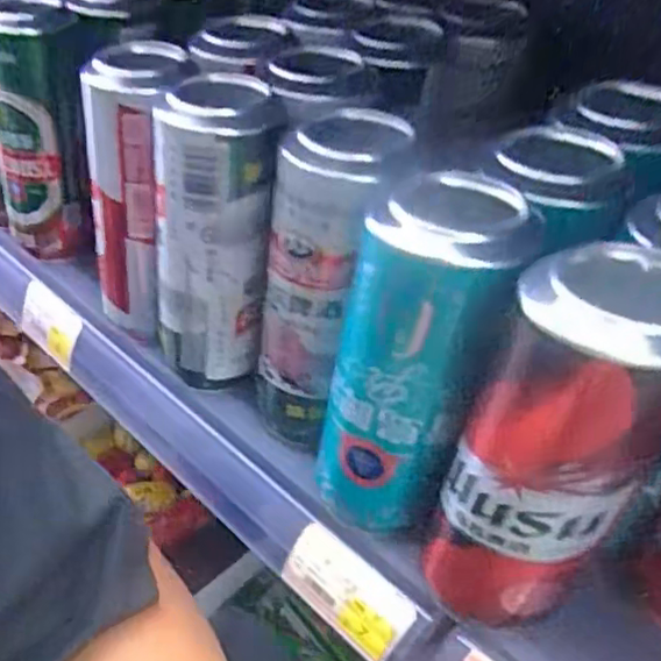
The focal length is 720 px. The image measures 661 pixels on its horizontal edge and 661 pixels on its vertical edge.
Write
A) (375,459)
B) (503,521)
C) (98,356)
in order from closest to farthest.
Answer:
1. (503,521)
2. (375,459)
3. (98,356)

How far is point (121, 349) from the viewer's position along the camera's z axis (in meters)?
0.47

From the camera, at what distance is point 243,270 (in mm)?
397

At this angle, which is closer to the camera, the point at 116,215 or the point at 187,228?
the point at 187,228

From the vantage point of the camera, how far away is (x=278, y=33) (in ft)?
1.49

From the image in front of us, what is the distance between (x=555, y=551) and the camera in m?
0.29

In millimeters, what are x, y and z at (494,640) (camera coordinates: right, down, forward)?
(73, 142, 332)

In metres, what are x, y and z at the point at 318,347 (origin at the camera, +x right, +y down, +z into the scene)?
(-0.008, 0.010, 0.365)

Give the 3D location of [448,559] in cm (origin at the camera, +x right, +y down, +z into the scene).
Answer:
(5.0, 10.0, 31.8)

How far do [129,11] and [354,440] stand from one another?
0.33 m

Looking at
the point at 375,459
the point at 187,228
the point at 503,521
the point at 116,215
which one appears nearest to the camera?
the point at 503,521

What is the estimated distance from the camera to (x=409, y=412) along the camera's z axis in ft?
1.03

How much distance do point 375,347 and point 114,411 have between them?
0.24 meters

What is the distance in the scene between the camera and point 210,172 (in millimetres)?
358

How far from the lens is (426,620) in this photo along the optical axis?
34.3cm

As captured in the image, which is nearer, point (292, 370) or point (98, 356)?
point (292, 370)

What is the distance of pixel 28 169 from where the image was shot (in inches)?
19.29

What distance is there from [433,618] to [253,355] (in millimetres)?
179

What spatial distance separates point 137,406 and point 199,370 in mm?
66

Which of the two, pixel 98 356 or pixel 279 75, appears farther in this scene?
pixel 98 356

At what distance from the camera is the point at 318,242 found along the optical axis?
1.110ft

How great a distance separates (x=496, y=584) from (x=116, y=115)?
0.955 feet

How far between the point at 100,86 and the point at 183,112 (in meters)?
0.07
